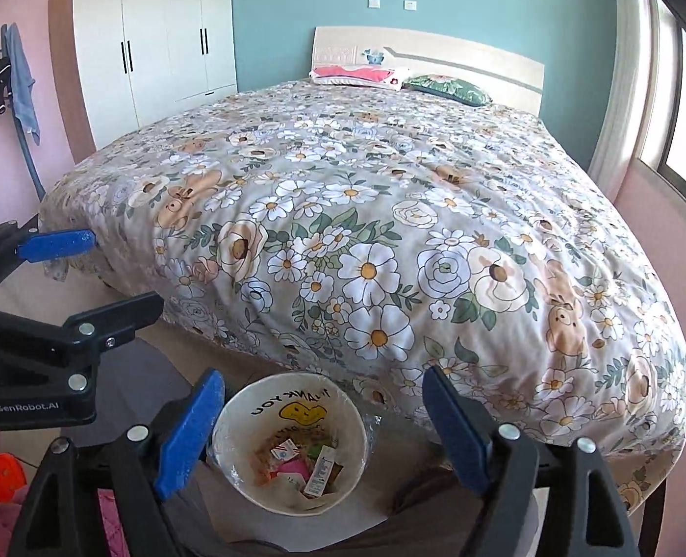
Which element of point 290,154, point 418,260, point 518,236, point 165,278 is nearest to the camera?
point 418,260

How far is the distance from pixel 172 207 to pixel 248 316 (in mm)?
237

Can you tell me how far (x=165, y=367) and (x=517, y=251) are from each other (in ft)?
1.783

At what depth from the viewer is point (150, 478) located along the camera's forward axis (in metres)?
0.055

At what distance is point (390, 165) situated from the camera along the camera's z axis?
1.857 ft

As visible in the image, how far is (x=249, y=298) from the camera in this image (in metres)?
0.395

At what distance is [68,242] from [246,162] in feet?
1.541

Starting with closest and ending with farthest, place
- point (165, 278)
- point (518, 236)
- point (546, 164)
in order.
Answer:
1. point (518, 236)
2. point (165, 278)
3. point (546, 164)

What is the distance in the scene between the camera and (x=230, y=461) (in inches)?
14.68

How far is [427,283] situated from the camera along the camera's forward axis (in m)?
0.331

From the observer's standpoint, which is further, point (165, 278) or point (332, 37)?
point (332, 37)

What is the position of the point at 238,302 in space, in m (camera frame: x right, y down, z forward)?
(-0.148, 0.034, 0.410)

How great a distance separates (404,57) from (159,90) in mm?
1903

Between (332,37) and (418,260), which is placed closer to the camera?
(418,260)

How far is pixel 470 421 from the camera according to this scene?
81mm

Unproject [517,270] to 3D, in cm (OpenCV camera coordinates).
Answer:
(22.1, -1.3, 33.5)

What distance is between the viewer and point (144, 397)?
308 millimetres

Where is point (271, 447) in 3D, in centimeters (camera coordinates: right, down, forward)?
(-16.6, 40.2, 62.1)

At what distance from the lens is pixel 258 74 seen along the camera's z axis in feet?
7.652

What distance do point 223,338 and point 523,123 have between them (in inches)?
73.56

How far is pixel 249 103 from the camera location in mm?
1232

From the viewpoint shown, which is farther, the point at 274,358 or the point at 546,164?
the point at 546,164

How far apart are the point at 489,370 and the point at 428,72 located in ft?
7.362
